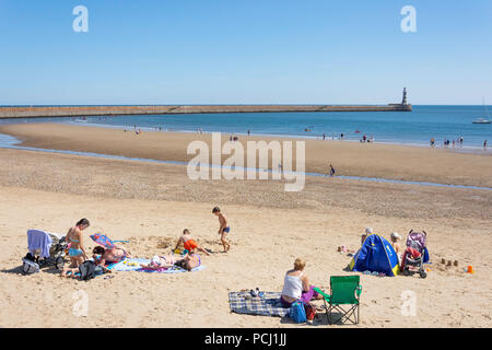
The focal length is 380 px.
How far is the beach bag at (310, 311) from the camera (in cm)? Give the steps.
Edge pixels: (308, 303), (312, 321)
Real size ≈ 30.5 cm
Size in the image = √((312 - 308)² + (321 - 303)²) = 18 px
Depth = focal length × real size / size in the image = 380 × 30.5 / 18 = 643.9 cm
